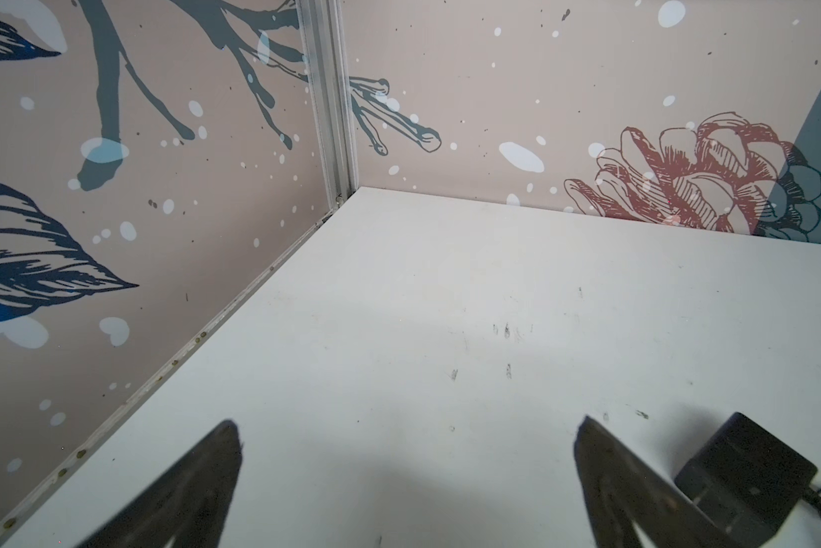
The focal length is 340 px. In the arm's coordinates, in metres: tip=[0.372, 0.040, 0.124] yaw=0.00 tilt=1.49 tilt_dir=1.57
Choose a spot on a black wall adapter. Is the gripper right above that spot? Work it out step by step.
Black wall adapter: pixel (747, 478)
Where the gripper would land: below the picture
Offset right in the picture ~ 0.167 m
Offset up in the picture ~ 0.027 m
Picture right, in the arm's axes = (cos(yaw), sin(yaw)) = (cos(0.00), sin(0.00)) = (1.000, 0.000)
Picture up, in the arm's axes = (-sin(yaw), cos(yaw)) = (0.000, 1.000)
Move = offset right * picture right + offset up * picture up = 0.167 * (1.000, 0.000) + 0.027 * (0.000, 1.000) = (0.167, 0.027) m
New position = tip + move = (0.372, 0.040) + (0.167, 0.027) = (0.539, 0.067) m
Distance to move = sqrt(0.167**2 + 0.027**2) = 0.169 m
Lined up (within 0.02 m)? 0.169 >= 0.02, so no
